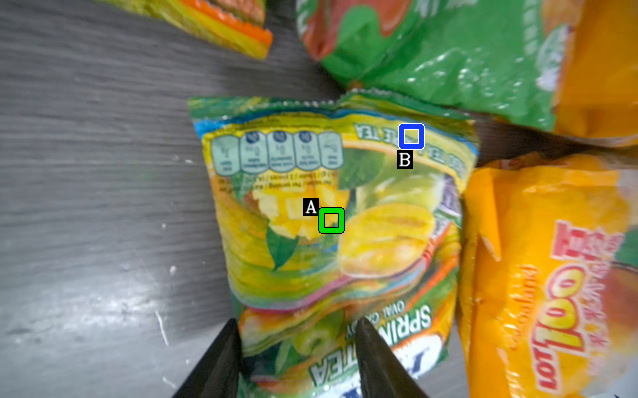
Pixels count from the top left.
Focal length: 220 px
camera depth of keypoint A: 7.8 cm
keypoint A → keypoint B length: 4.6 cm
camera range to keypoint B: 8.9 cm
